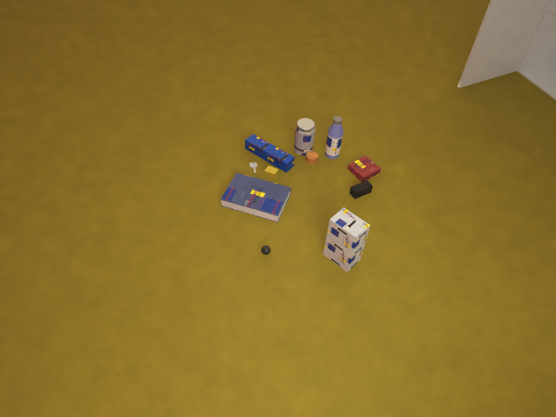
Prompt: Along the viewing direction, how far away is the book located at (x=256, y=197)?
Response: 1.46 m.

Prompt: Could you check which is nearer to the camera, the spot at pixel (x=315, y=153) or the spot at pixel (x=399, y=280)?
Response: The spot at pixel (x=399, y=280).

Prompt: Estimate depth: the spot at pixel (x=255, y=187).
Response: 1.48 m.

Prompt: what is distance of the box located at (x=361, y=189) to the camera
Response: 1.49 m.

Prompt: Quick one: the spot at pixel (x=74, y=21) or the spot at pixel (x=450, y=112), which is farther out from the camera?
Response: The spot at pixel (x=74, y=21).

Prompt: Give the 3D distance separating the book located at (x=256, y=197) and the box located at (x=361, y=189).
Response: 0.34 m.

